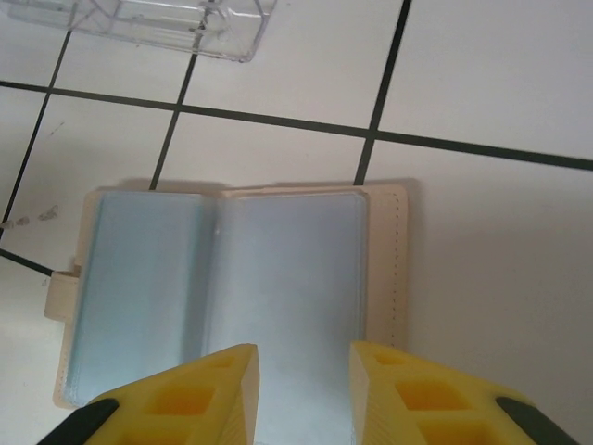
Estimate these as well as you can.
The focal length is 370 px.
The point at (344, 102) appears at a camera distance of 15.3 centimetres.
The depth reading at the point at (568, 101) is 12.5 centimetres.
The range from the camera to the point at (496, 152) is 13.0 centimetres.
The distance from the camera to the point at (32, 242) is 20.2 centimetres.
